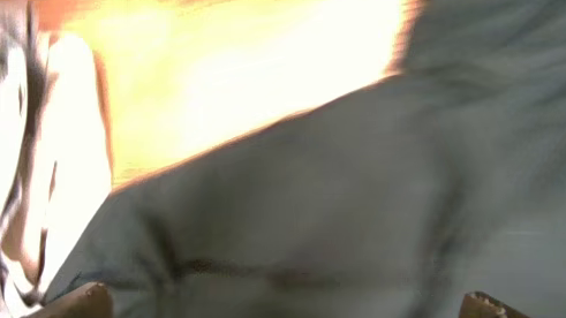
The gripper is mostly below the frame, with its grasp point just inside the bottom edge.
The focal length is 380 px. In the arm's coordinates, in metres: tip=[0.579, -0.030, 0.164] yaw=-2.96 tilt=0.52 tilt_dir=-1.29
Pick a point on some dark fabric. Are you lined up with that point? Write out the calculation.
Dark fabric: pixel (289, 257)
Going straight down, the gripper lands at: (299, 235)
Gap right in the image ~ -0.007 m
Gap up in the image ~ -0.016 m
Image right, in the arm's axes = (cos(yaw), sin(yaw)) = (cos(-2.96), sin(-2.96)) = (-0.984, -0.181)
Image up, in the arm's axes = (-sin(yaw), cos(yaw)) = (0.181, -0.984)
Move = gap right * image right + gap up * image up = -0.007 * (-0.984, -0.181) + (-0.016) * (0.181, -0.984) = (0.004, 0.017) m
Target = tip + move = (0.579, -0.030) + (0.004, 0.017) = (0.583, -0.013) m
Distance to move = sqrt(0.004**2 + 0.017**2) = 0.017 m
Lined up (within 0.02 m)? 0.017 < 0.02, so yes
